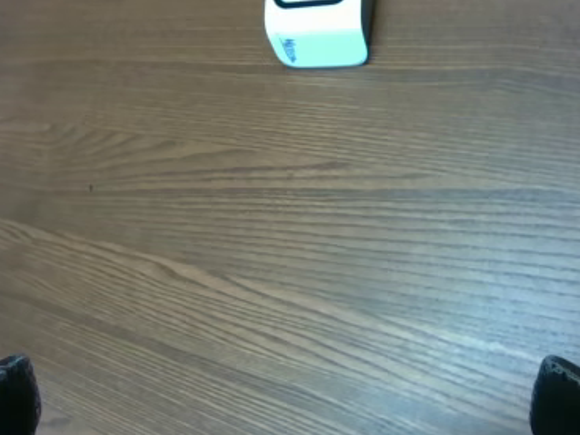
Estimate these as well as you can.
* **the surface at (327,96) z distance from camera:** 48 centimetres
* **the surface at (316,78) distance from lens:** 49 centimetres
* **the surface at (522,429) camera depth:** 35 centimetres
